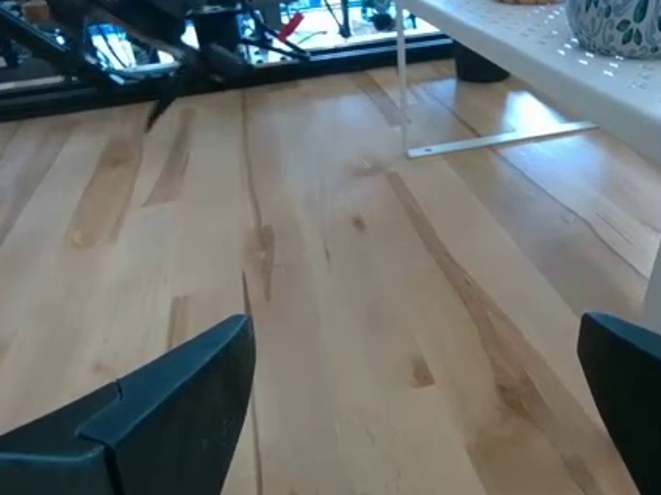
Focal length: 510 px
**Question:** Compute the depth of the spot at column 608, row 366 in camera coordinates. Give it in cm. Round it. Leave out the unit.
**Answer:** 9

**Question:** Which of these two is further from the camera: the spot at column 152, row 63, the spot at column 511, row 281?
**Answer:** spot at column 152, row 63

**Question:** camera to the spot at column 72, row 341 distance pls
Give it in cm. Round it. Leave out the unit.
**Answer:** 29

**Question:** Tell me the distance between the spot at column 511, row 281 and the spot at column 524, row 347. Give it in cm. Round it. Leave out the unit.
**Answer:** 5

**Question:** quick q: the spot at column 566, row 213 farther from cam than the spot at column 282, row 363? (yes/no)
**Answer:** Yes.

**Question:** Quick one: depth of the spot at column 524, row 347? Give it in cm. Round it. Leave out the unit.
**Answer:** 25

